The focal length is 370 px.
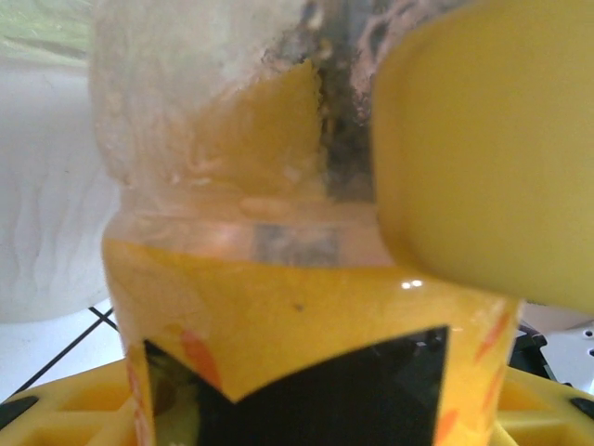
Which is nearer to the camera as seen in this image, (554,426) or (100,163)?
(554,426)

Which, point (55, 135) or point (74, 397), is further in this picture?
point (55, 135)

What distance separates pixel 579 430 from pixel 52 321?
1.139 feet

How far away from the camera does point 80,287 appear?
27.7 cm

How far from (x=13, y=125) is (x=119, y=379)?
0.437ft

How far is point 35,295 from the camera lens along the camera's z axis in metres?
0.258

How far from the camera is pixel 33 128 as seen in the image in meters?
0.153

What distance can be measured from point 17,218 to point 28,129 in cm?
6.6

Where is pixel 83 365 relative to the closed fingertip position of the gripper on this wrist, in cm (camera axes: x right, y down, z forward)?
(-17.0, 7.8, 19.6)

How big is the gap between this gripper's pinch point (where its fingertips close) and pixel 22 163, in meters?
0.158

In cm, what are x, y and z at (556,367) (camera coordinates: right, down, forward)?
(22.9, 12.5, 31.8)

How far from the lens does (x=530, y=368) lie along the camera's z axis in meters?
0.336

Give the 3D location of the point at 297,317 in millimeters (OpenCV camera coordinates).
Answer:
(0, 12, 47)

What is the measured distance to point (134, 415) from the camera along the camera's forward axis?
0.058 metres

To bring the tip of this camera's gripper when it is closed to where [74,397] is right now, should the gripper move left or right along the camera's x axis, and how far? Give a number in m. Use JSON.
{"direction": "left", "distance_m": 0.041}

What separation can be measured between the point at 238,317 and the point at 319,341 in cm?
1.1

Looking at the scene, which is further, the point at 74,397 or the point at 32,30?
the point at 32,30

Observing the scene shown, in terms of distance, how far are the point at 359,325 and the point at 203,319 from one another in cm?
2.0

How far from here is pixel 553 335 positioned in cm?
33.3

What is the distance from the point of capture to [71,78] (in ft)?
0.455

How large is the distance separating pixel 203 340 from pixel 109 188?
18.1 centimetres

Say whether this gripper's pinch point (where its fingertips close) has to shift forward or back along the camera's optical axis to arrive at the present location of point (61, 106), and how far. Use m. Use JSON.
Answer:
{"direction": "forward", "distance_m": 0.054}

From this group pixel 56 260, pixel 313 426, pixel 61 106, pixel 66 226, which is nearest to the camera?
pixel 313 426

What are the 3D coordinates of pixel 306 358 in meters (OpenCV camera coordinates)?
(0.001, 0.017, 0.047)

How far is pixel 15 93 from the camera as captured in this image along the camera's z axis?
138 mm

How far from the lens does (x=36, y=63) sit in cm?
12.9

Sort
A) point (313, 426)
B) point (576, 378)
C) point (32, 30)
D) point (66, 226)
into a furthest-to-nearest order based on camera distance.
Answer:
1. point (576, 378)
2. point (66, 226)
3. point (32, 30)
4. point (313, 426)
